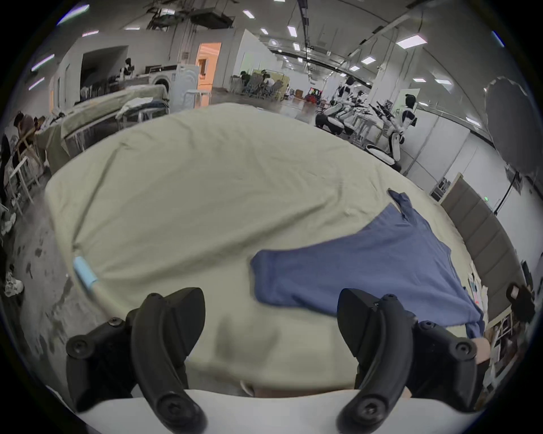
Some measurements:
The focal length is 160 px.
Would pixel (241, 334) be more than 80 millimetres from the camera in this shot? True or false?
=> true
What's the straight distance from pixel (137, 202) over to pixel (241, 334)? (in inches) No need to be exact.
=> 9 inches
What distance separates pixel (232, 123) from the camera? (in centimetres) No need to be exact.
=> 53 centimetres
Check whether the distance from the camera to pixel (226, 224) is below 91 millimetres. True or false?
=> false
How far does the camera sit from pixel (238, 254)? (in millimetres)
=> 179 millimetres
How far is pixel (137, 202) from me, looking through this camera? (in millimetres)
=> 181 millimetres
